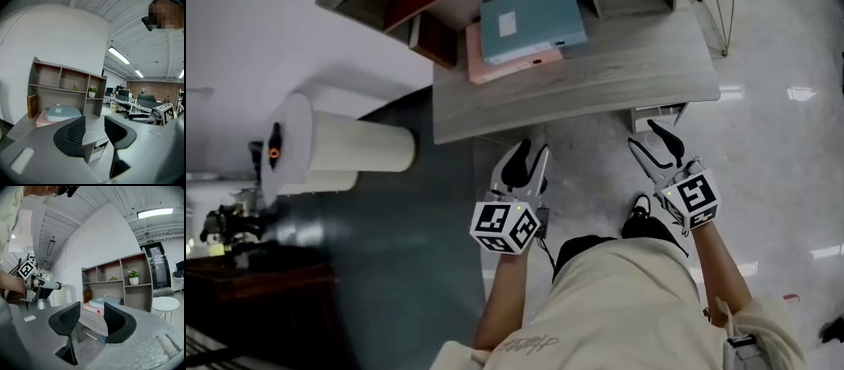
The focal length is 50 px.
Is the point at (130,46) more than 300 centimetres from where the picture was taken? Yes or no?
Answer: no
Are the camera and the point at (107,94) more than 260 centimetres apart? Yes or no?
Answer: yes
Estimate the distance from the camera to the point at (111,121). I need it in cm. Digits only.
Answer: 9
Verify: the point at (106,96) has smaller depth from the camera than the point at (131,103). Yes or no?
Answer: no
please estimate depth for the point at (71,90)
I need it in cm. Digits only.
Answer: 53
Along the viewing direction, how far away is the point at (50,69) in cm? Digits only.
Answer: 52
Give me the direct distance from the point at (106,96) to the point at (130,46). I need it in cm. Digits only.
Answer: 287
